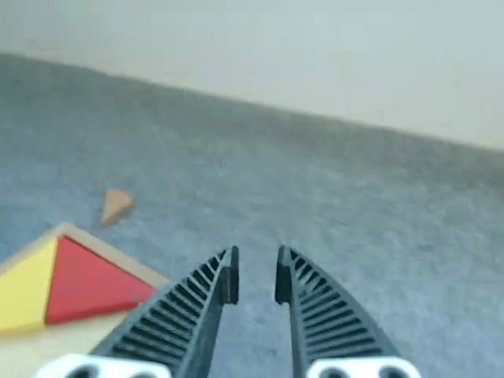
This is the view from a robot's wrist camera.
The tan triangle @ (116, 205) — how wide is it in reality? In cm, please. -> 2.1cm
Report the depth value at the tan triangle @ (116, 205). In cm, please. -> 28.9cm
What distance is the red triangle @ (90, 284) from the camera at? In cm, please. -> 22.4cm
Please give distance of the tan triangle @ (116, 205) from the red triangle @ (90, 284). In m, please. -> 0.081m
